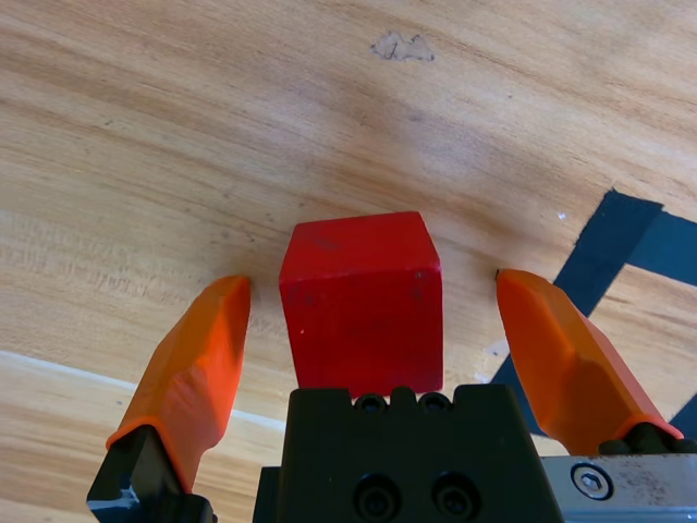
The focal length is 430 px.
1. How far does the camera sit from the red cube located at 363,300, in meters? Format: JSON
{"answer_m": 0.104}
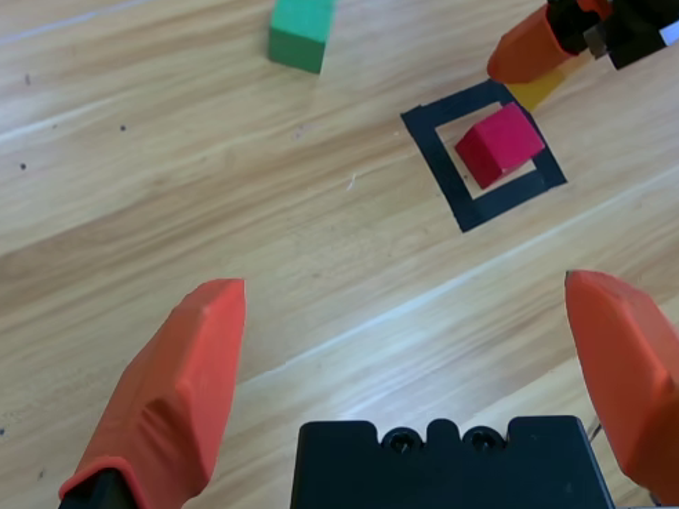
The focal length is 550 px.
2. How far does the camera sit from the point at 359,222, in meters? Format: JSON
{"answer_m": 0.392}
